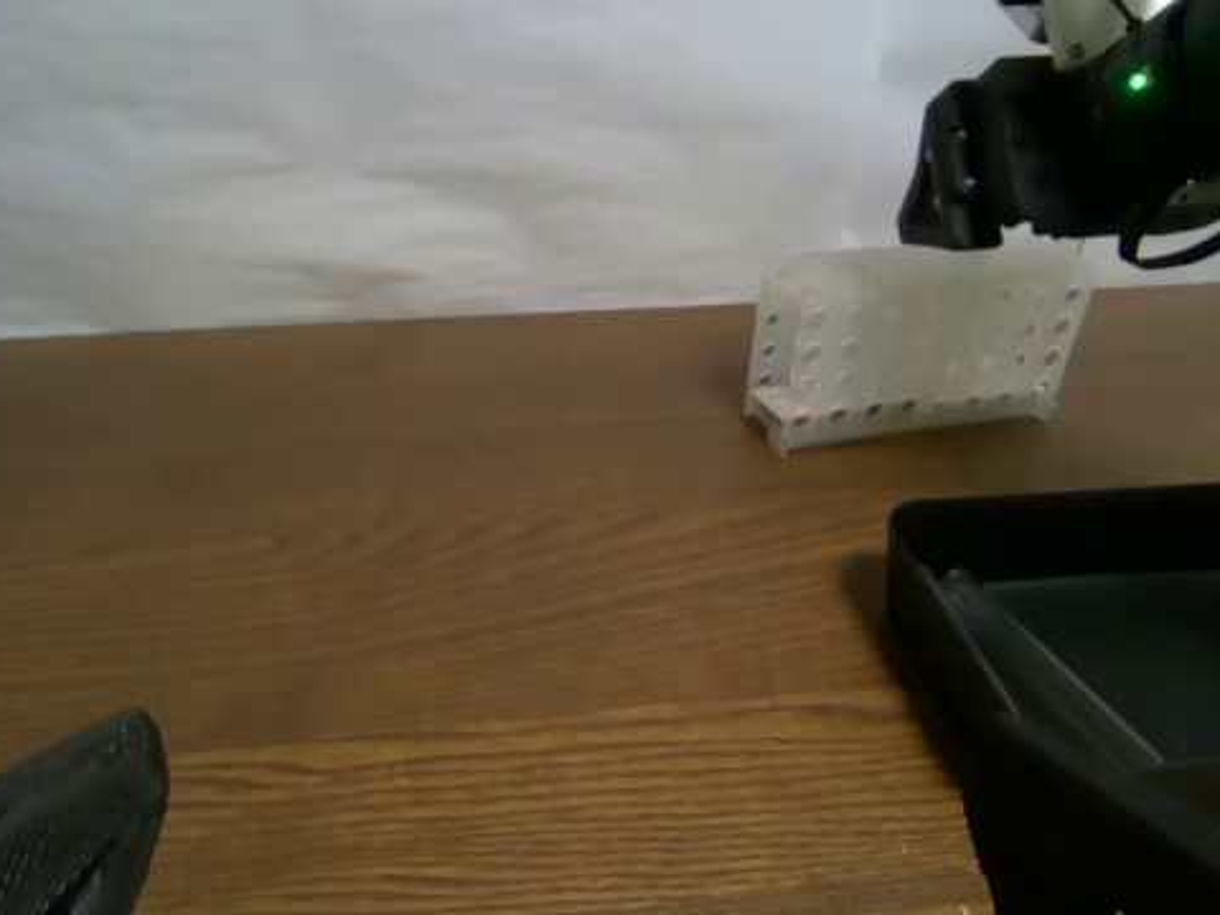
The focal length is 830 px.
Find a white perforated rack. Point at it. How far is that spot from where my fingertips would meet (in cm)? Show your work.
Where the fingertips would meet: at (563, 763), depth ≈ 9.7 cm
White perforated rack: at (913, 339), depth ≈ 44.1 cm
Ahead = object depth − fingertip depth = 44.1 − 9.7 = 34.4 cm
Right of the fingertips ≈ 18.9 cm
Down from the fingertips ≈ -10.1 cm
Straight-line distance = √(ahead² + right² + down²) = √(34.4² + 18.9² + (-10.1)²) = 40.5 cm
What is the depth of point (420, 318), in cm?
62.0
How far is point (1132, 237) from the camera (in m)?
0.312
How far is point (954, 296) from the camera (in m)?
0.431
